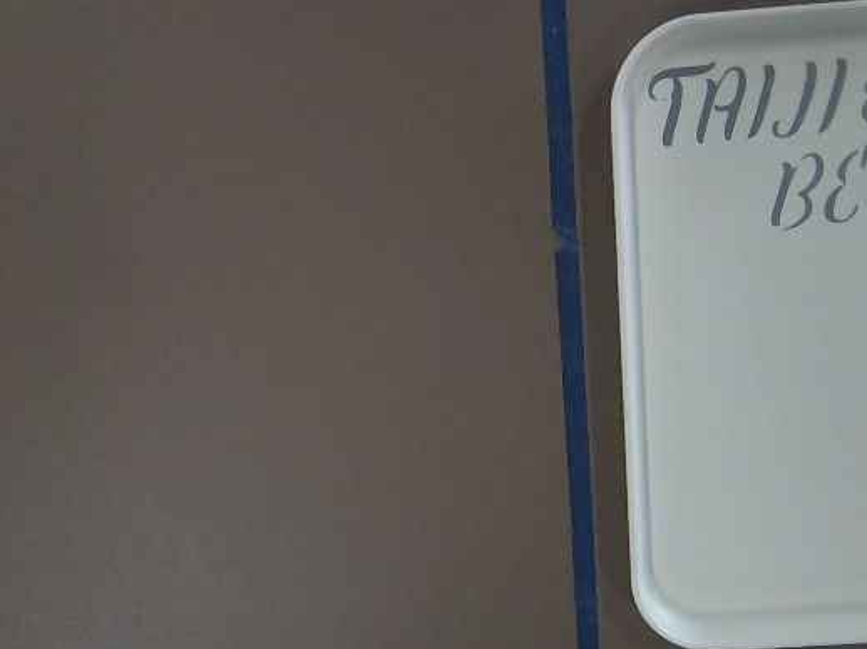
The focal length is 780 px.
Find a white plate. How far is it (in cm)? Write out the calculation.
Location: (795, 422)
Edge pixels: (786, 7), (786, 646)
Apparent size = 646 − 7 = 639 px
Real size ≈ 27.1 cm
Distance = focal length × real size / apparent size = 780 × 27.1 / 639 = 33.1 cm
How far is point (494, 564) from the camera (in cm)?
35.1
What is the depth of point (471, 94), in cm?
32.0
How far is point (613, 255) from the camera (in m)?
0.33
